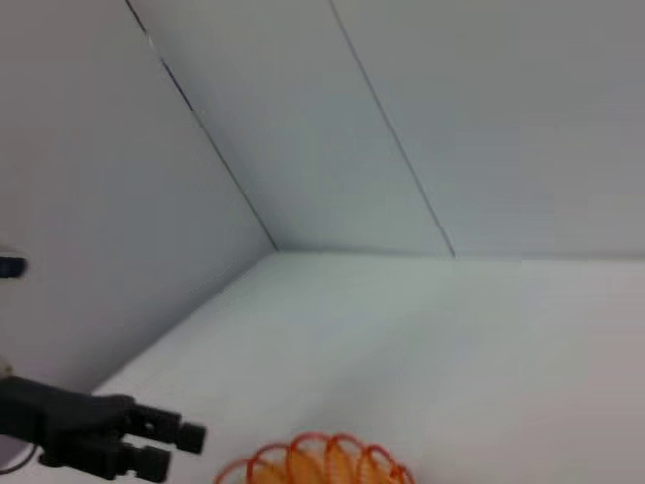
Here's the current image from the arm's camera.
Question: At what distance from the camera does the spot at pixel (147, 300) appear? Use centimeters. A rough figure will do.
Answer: about 91 centimeters

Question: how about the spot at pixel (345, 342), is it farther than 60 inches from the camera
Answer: no

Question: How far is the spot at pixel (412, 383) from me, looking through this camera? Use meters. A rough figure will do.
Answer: about 0.52 meters

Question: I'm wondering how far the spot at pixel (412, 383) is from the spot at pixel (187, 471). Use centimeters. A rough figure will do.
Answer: about 23 centimeters

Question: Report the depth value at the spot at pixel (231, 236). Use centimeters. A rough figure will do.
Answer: about 96 centimeters

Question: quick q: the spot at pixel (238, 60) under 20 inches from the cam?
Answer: no

